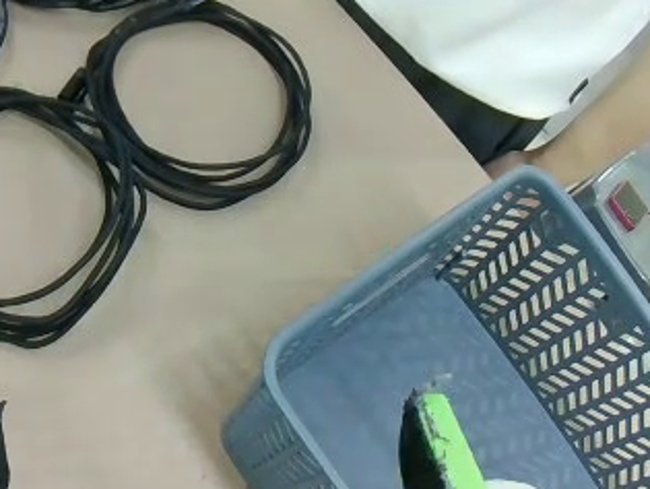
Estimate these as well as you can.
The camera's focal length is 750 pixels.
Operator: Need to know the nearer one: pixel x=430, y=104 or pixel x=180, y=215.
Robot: pixel x=180, y=215
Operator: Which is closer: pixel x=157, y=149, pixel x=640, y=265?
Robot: pixel x=157, y=149
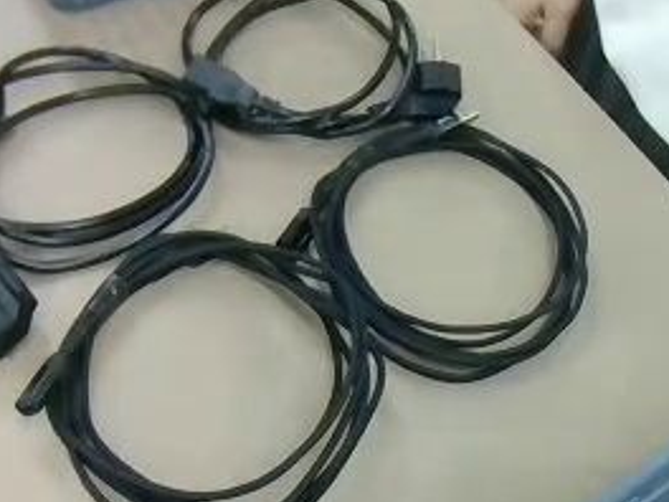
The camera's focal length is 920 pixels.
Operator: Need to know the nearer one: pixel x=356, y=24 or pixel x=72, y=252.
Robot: pixel x=72, y=252
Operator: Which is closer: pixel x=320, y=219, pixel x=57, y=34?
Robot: pixel x=320, y=219
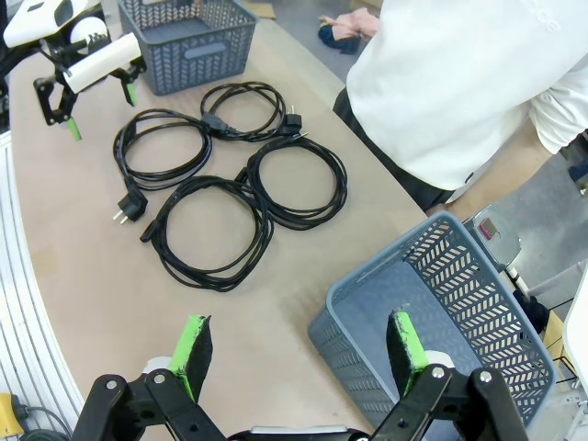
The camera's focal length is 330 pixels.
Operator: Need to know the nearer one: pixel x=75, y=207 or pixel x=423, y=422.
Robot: pixel x=423, y=422
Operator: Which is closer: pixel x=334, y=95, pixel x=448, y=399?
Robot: pixel x=448, y=399
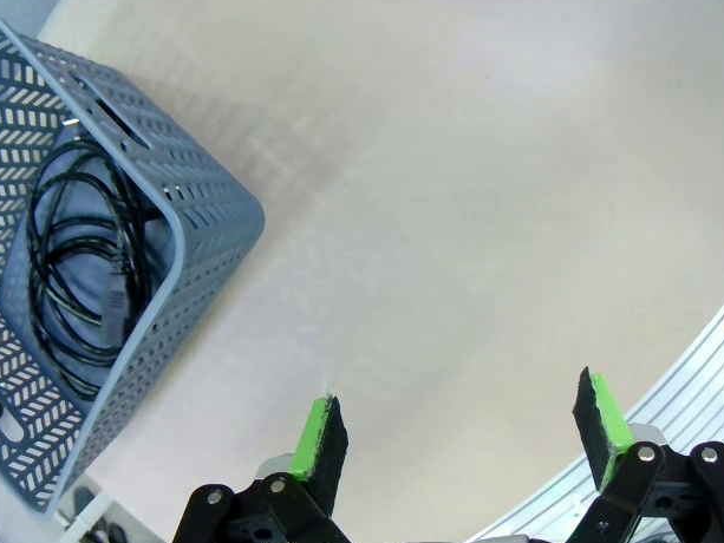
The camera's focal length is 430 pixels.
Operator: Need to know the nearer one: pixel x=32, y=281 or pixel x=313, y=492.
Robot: pixel x=313, y=492
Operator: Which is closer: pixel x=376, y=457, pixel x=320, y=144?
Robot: pixel x=320, y=144
